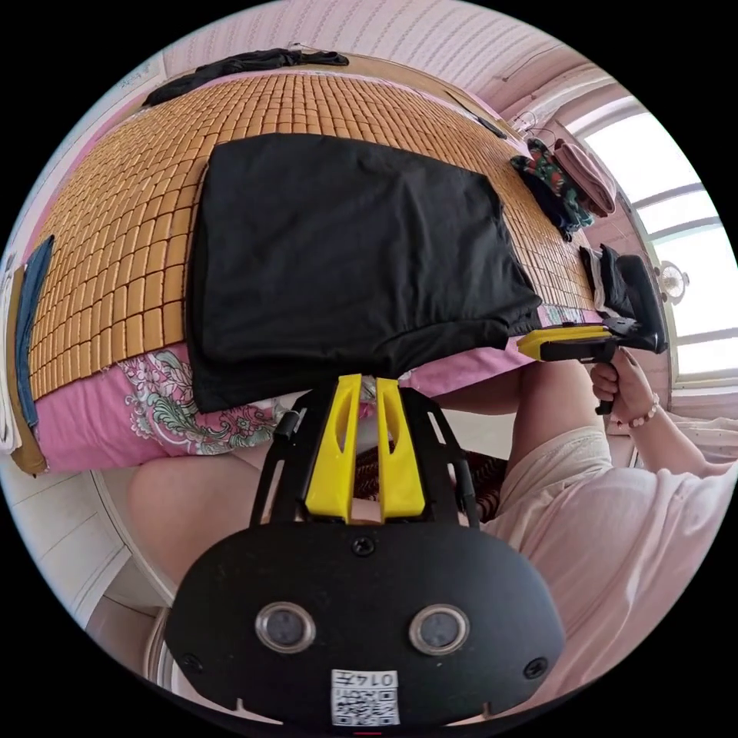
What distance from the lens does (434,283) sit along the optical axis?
0.953ft

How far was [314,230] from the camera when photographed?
23.1cm

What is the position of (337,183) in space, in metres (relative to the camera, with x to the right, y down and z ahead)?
(-0.052, -0.282, 0.240)

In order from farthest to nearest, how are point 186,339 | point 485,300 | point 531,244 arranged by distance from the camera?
point 531,244, point 485,300, point 186,339

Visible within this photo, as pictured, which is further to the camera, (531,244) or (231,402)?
(531,244)

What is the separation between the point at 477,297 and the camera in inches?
12.49

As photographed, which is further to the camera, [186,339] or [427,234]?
[427,234]

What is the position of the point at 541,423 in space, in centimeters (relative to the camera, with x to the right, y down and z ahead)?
(39.4, 11.1, 40.8)

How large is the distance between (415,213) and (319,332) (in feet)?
0.83

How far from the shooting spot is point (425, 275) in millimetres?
286

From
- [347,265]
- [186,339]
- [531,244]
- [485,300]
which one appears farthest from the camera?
[531,244]

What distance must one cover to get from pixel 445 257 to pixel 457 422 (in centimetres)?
100.5

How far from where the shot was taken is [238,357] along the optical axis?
19.4 cm

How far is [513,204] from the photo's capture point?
1.444 feet

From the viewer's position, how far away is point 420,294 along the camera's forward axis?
0.918 ft

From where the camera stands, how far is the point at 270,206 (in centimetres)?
20.8

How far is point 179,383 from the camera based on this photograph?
0.19 m

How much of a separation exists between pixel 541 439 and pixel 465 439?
2.675 feet

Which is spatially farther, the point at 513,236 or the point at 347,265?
the point at 513,236

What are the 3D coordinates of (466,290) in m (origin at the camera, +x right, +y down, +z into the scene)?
(0.148, -0.134, 0.310)

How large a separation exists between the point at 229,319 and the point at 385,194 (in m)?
0.29

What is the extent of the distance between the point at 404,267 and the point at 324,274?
0.372 feet

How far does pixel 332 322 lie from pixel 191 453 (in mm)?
248
